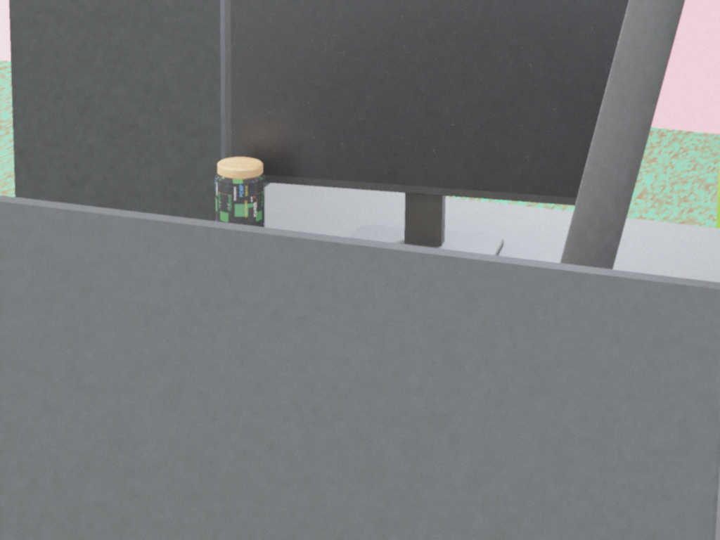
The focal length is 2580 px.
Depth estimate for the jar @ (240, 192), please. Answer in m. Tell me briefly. Measured from the camera, the jar @ (240, 192) is 3.65 m away.
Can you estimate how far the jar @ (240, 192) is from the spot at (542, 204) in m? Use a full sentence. The 3D distance between the spot at (542, 204) and the jar @ (240, 192) comes to 3.45 m.
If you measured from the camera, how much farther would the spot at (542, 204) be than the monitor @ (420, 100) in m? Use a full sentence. Subtracting the depth of the monitor @ (420, 100) from that of the spot at (542, 204) gives 3.37 m.
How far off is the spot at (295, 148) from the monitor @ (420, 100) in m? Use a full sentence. The Euclidean distance from the monitor @ (420, 100) to the spot at (295, 148) measures 0.20 m.
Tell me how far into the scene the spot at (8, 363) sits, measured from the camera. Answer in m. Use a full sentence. The estimated depth of the spot at (8, 363) from the camera is 2.82 m.
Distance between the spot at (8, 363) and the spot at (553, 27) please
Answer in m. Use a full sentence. Measured point to point, the spot at (8, 363) and the spot at (553, 27) are 1.10 m apart.
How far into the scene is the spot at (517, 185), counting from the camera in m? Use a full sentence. From where the picture was taken, the spot at (517, 185) is about 3.67 m away.
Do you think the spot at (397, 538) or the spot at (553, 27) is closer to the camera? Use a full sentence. Between the spot at (553, 27) and the spot at (397, 538), the nearer to the camera turns out to be the spot at (397, 538).
